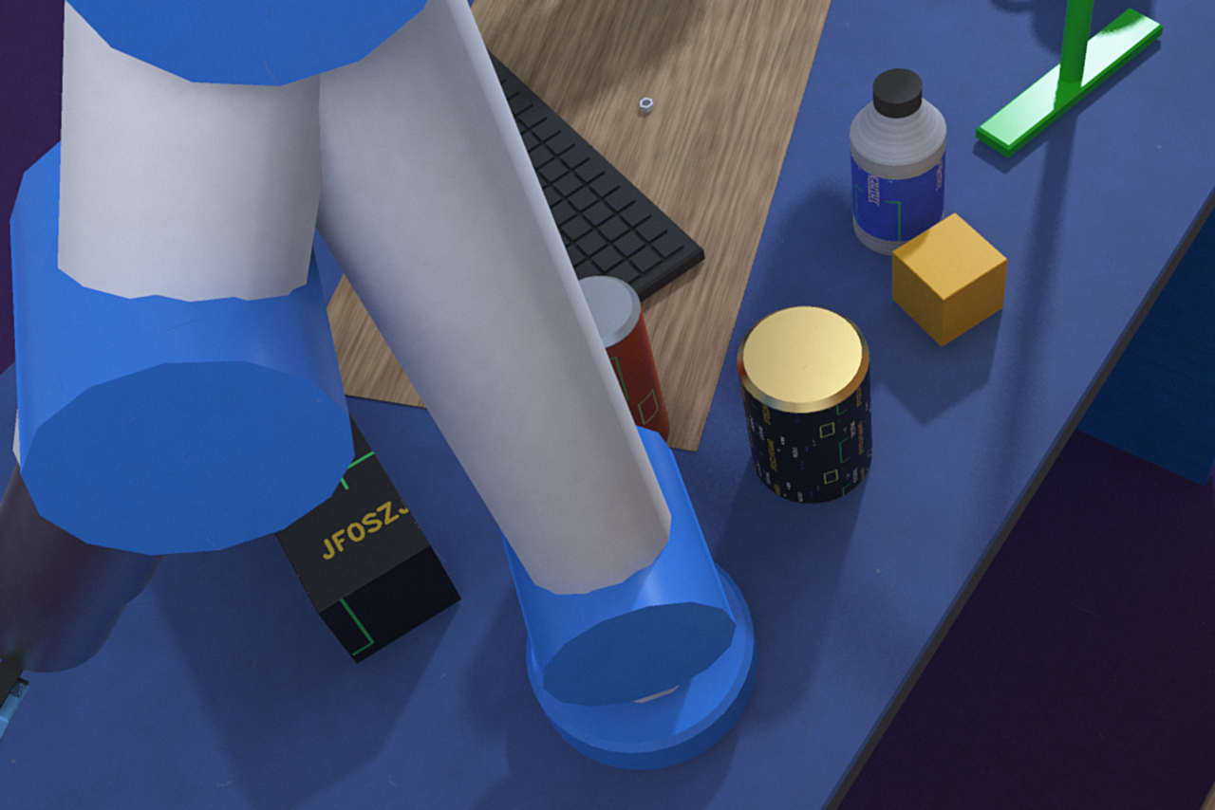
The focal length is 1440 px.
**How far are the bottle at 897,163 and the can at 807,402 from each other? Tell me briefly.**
About 7.8 inches apart.

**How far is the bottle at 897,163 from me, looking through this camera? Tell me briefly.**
Close to 35.3 inches.

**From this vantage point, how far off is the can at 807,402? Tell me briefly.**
Estimated at 31.0 inches.

